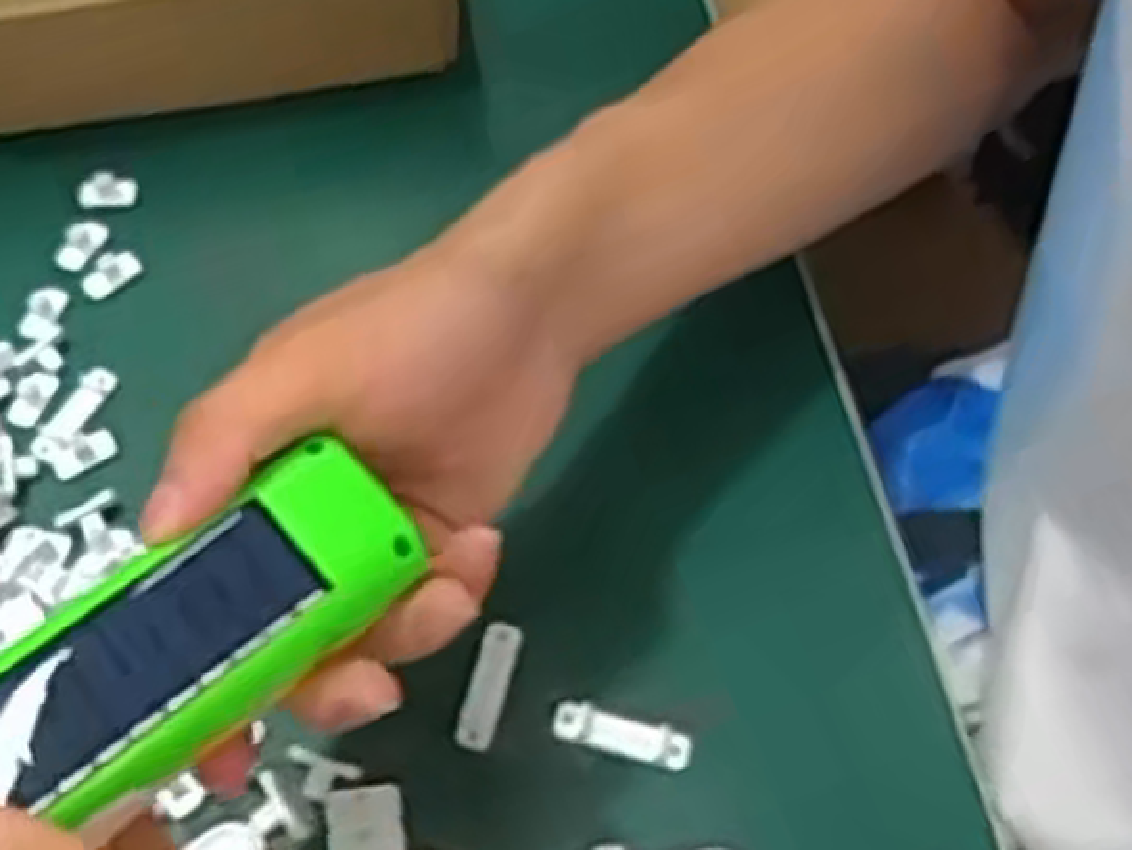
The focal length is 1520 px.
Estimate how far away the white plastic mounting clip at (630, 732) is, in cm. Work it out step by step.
Opposite edges: (552, 716), (691, 755)
Physical span ≈ 4.1 cm
Span in the image = √((691 − 552)² + (755 − 716)²) = 144 px
Depth = focal length × physical span / span in the image = 1520 × 4.1 / 144 = 43.3 cm
